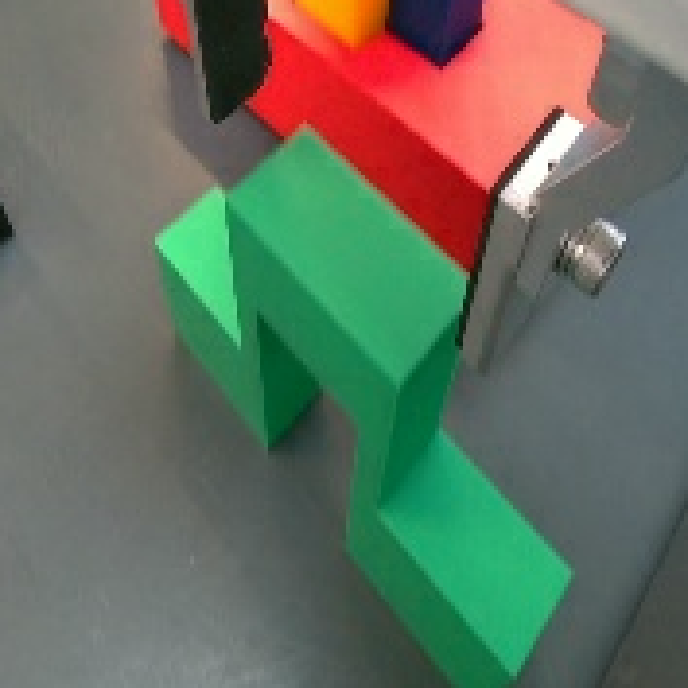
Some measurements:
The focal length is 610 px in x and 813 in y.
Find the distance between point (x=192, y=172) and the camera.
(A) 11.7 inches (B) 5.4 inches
A
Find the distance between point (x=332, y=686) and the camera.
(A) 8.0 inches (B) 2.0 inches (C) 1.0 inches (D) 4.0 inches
A
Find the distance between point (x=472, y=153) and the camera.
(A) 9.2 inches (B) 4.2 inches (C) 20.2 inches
A
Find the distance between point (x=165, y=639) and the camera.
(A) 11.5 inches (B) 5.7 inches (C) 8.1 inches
C
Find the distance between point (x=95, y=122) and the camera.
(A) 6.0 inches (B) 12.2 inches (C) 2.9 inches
B
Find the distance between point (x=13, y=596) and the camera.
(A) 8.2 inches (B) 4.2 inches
A
